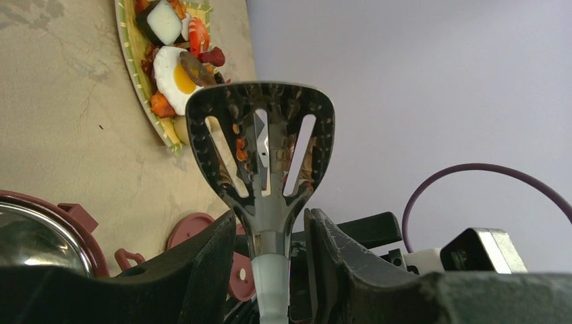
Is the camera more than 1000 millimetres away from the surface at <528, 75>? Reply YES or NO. NO.
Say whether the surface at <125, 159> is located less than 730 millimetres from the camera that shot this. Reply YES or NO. YES.
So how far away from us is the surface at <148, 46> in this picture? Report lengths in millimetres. 370 millimetres.
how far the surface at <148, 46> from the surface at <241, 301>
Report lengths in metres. 0.447 metres.
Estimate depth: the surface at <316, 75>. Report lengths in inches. 30.5 inches.
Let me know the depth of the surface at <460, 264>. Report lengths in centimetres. 19.4 centimetres.
